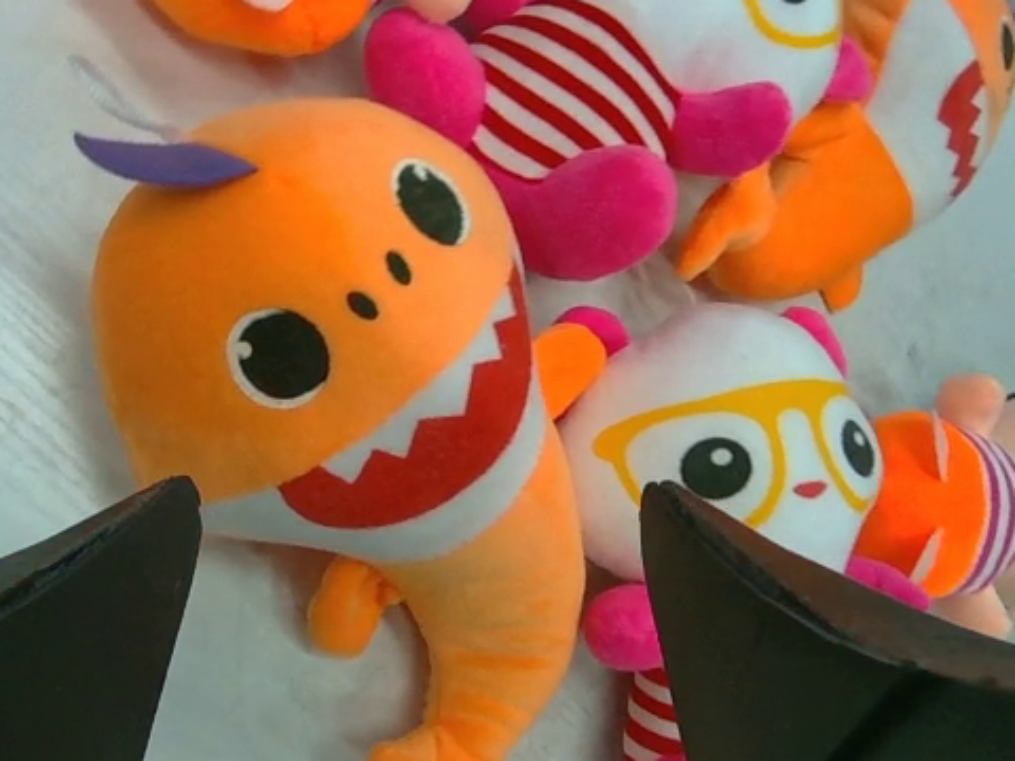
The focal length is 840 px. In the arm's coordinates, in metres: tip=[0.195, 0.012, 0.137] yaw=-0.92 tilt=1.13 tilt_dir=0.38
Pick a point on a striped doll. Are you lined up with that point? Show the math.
Striped doll: at (662, 41)
Where the gripper would land if lowered straight down: (301, 509)
Gap right in the picture ≈ 0.114 m
Gap up in the picture ≈ 0.158 m
Picture right, in the arm's axes = (cos(yaw), sin(yaw)) = (cos(-0.92), sin(-0.92)) = (0.606, -0.796)
Picture up, in the arm's axes = (-sin(yaw), cos(yaw)) = (0.796, 0.606)
Move = gap right · picture right + gap up · picture up = 0.114 · (0.606, -0.796) + 0.158 · (0.796, 0.606) = (0.195, 0.005) m
Target = tip + move = (0.195, 0.012) + (0.195, 0.005) = (0.390, 0.017) m
Length of the move = √(0.195² + 0.005²) = 0.195 m
Lined up (within 0.02 m)? 0.195 ≥ 0.02, so no
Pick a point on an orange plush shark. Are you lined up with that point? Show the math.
Orange plush shark: at (865, 170)
Where the gripper would land if lowered straight down: (301, 509)
Gap right in the picture ≈ 0.240 m
Gap up in the picture ≈ 0.148 m
Picture right, in the arm's axes = (cos(yaw), sin(yaw)) = (cos(-0.92), sin(-0.92)) = (0.606, -0.796)
Picture up, in the arm's axes = (-sin(yaw), cos(yaw)) = (0.796, 0.606)
Move = gap right · picture right + gap up · picture up = 0.240 · (0.606, -0.796) + 0.148 · (0.796, 0.606) = (0.263, -0.101) m
Target = tip + move = (0.195, 0.012) + (0.263, -0.101) = (0.458, -0.089) m
Length of the move = √(0.263² + (-0.101)²) = 0.282 m
Lined up (within 0.02 m)? 0.282 ≥ 0.02, so no
